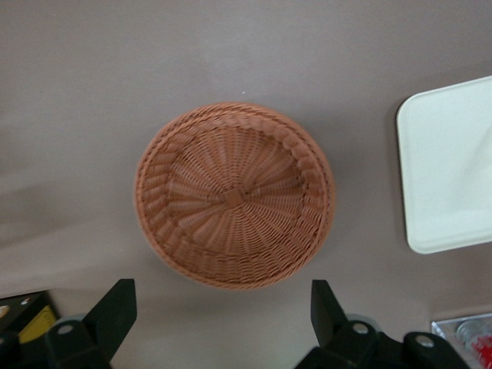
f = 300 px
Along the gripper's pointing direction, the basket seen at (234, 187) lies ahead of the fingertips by 12.3 inches.
